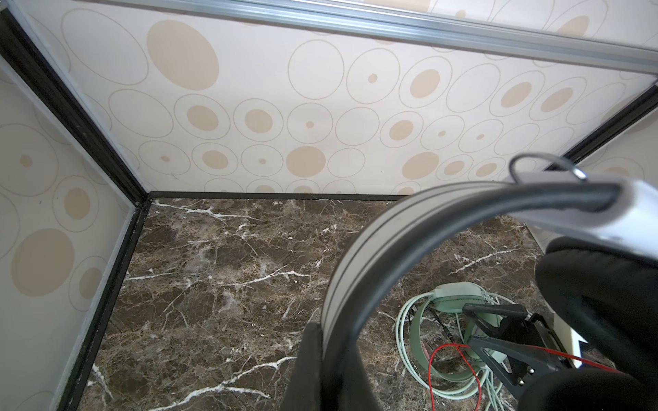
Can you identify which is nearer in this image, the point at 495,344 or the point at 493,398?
the point at 495,344

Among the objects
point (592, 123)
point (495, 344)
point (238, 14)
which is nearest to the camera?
point (495, 344)

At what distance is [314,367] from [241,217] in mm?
576

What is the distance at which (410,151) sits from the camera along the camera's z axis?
62.0 centimetres

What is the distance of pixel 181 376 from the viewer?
41.4 centimetres

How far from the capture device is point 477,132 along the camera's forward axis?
1.918 feet

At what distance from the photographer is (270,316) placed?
19.24 inches

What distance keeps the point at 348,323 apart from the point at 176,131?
22.31 inches

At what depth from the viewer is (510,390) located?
291 millimetres

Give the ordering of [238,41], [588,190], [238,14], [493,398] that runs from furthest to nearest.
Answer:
[493,398] → [238,41] → [238,14] → [588,190]

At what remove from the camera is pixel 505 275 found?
2.063ft

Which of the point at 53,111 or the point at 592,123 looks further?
the point at 592,123

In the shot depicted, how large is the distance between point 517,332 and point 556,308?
0.936 feet

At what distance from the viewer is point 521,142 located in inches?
24.68

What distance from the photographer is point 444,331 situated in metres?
0.527

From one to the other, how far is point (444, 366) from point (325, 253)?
1.117ft

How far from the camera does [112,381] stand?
15.59 inches

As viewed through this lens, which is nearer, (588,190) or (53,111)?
(588,190)

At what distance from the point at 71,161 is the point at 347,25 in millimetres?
554

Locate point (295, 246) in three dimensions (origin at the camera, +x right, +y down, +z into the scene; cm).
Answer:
(-7.7, 9.7, 57.9)

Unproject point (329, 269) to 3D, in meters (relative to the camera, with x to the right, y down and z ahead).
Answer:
(0.008, 0.147, 0.562)

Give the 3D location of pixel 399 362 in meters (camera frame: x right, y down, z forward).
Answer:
(0.152, 0.306, 0.479)

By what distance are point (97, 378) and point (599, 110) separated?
1.176 metres
